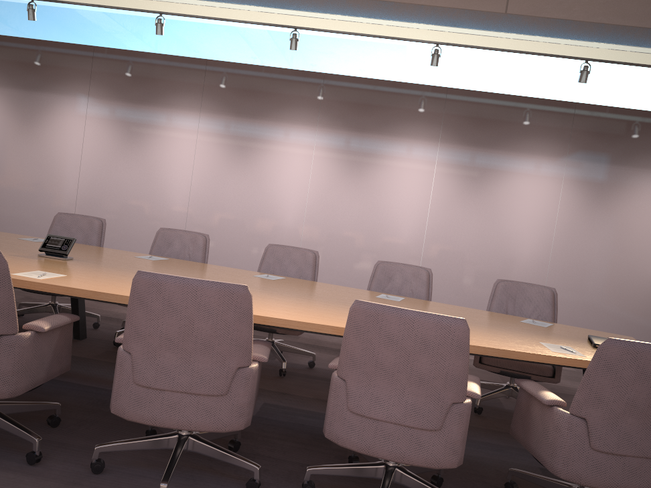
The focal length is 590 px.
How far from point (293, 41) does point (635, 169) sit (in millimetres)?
4372

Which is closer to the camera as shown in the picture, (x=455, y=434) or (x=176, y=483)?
(x=455, y=434)

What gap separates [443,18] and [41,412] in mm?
3121

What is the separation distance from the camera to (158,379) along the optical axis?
2390 millimetres

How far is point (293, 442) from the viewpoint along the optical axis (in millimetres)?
3261

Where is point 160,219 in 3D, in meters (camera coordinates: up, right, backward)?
(0.33, -2.19, -7.88)

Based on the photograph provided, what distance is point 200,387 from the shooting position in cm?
240

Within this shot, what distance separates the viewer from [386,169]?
754 centimetres

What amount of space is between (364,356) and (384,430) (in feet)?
1.01

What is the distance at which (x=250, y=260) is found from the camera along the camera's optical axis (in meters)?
7.77

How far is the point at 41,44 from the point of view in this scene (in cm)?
797

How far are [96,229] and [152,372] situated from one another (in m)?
3.17

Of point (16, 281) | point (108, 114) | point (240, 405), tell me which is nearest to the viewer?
point (240, 405)

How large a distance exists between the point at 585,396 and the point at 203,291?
5.26ft

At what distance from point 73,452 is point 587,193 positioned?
6.50 m

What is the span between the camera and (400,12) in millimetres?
3432

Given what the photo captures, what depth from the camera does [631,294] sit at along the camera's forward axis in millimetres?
7281

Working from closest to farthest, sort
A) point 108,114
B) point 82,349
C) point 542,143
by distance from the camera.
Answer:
point 82,349 < point 542,143 < point 108,114

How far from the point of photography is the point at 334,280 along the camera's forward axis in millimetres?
7664

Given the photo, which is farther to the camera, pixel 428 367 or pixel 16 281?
pixel 16 281

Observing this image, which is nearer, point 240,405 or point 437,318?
point 437,318

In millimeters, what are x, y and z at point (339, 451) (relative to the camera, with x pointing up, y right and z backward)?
(-1134, 75, -3234)

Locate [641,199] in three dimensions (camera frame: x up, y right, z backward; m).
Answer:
(0.54, 3.84, -7.23)
